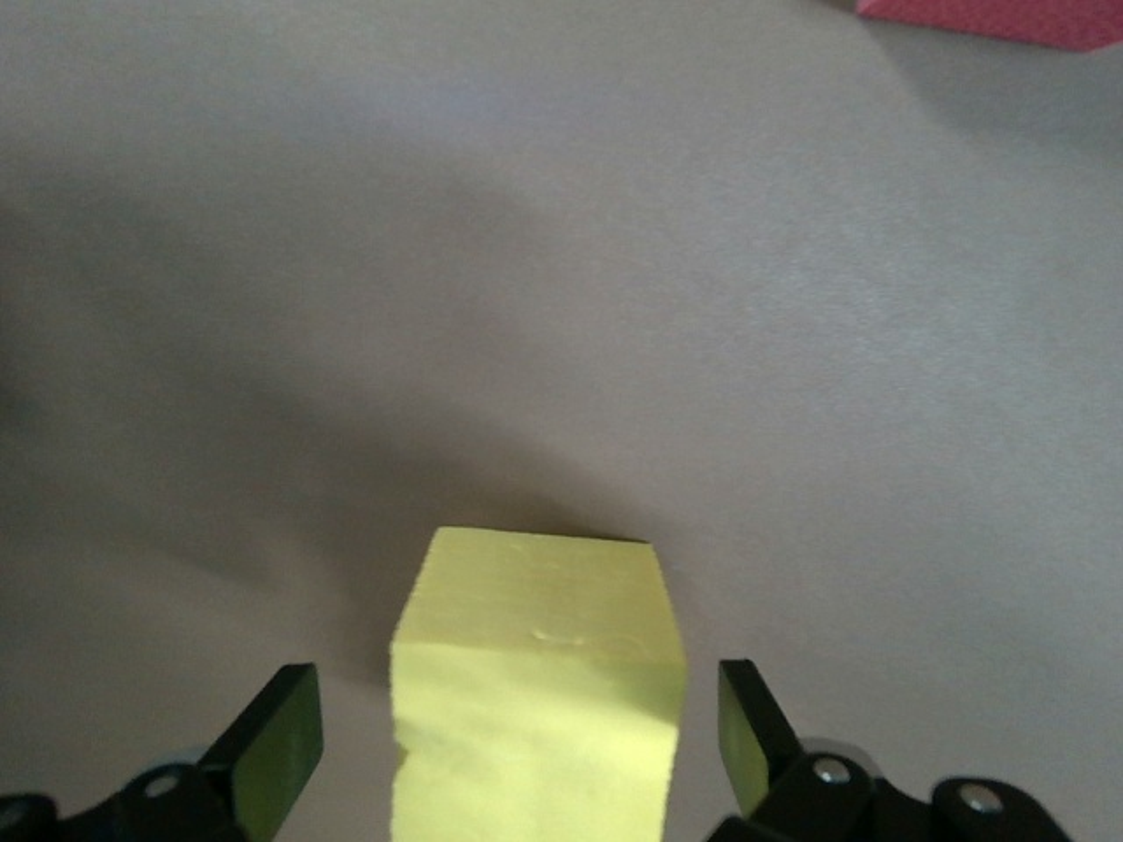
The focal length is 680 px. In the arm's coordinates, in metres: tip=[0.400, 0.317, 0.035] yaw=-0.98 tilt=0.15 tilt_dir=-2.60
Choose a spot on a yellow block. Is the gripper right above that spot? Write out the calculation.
Yellow block: pixel (536, 683)
Going straight down, the gripper lands at: (520, 670)
Error right in the picture ≈ 0.005 m
Error up in the picture ≈ 0.011 m
Picture right, in the arm's axes = (cos(yaw), sin(yaw)) = (cos(-0.98), sin(-0.98)) = (0.557, -0.830)
Picture up, in the arm's axes = (-sin(yaw), cos(yaw)) = (0.830, 0.557)
Move = error right × picture right + error up × picture up = 0.005 × (0.557, -0.830) + 0.011 × (0.830, 0.557) = (0.012, 0.002) m
Goal = tip + move = (0.400, 0.317) + (0.012, 0.002) = (0.412, 0.319) m
Distance to move = √(0.012² + 0.002²) = 0.012 m
Lined up (within 0.02 m)? 0.012 < 0.02, so yes
